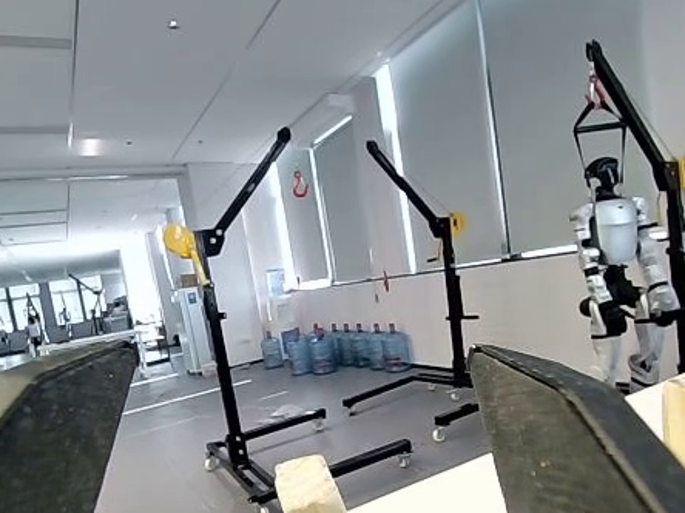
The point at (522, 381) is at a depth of 3.0 inches.
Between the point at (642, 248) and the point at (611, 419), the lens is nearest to the point at (611, 419).
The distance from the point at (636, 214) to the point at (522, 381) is 91.9 inches.
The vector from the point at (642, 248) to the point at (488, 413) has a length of 94.6 inches.
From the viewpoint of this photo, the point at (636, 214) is 81.8 inches away.
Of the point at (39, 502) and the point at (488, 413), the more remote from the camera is the point at (488, 413).
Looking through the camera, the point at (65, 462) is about 2.7 inches away.
